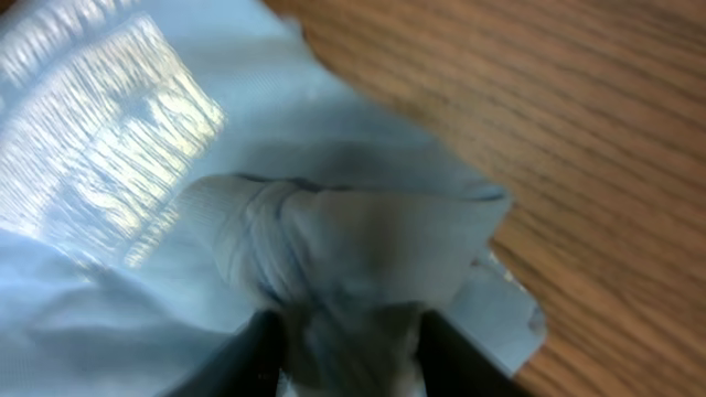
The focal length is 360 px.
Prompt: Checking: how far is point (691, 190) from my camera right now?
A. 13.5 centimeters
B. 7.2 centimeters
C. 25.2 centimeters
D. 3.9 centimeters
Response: A. 13.5 centimeters

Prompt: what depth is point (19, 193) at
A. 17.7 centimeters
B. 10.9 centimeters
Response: B. 10.9 centimeters

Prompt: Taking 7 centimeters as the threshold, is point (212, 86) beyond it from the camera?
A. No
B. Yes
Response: B. Yes

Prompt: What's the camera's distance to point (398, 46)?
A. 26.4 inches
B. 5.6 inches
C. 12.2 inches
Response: B. 5.6 inches

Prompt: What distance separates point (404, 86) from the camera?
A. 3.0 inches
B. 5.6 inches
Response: B. 5.6 inches

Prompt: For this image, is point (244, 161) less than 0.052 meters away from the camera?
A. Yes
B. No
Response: B. No

